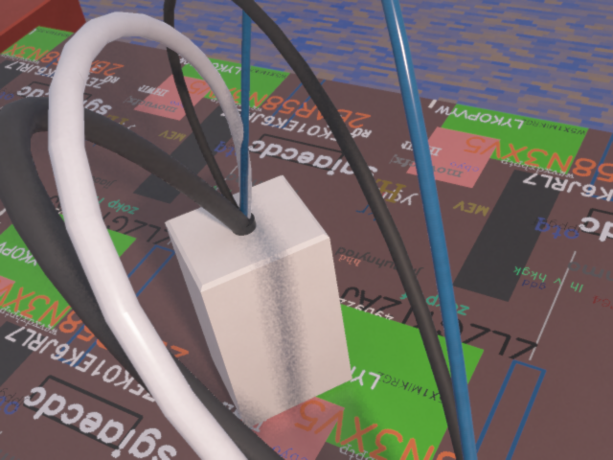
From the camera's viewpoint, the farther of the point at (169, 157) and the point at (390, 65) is the point at (390, 65).
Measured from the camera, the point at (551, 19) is 233 cm away.
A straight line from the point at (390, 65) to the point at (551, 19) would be 50 cm long.
